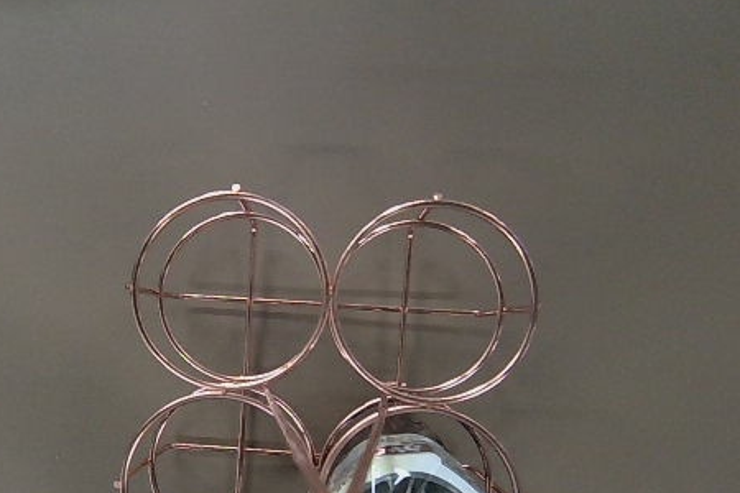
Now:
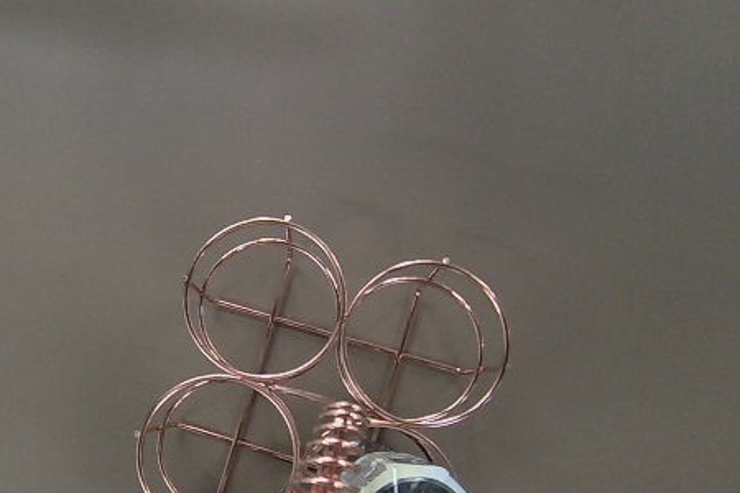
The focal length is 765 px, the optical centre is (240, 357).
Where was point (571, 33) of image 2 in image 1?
out of view
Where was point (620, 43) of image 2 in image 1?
out of view
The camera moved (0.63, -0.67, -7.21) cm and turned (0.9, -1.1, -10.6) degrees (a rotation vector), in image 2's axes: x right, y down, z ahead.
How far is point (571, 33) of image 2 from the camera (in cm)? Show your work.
Same point in image 1: out of view, so can't triangulate
Depth by eye ≈ 50.8 cm
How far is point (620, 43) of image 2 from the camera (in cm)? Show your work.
Same point in image 1: out of view, so can't triangulate
Depth by eye ≈ 50.5 cm
